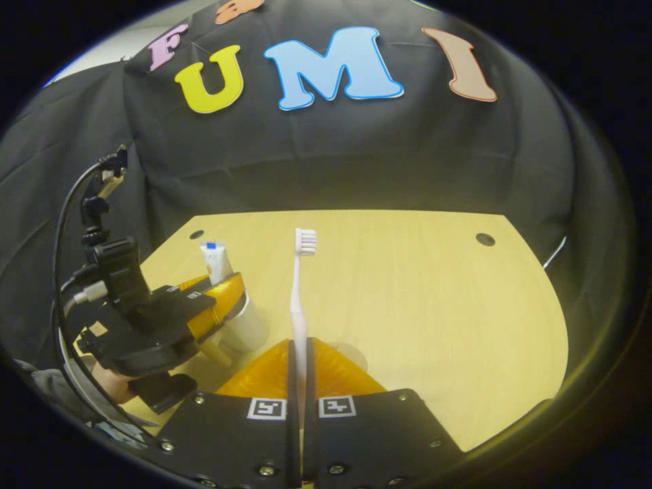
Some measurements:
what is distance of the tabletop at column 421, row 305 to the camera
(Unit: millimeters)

313 mm.

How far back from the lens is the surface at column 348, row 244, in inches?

19.1 in.

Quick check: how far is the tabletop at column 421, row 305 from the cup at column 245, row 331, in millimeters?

264 mm.

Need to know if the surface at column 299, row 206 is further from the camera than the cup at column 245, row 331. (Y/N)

Y.

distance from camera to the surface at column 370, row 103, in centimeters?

42.6 cm.

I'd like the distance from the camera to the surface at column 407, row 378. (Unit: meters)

0.212 m.

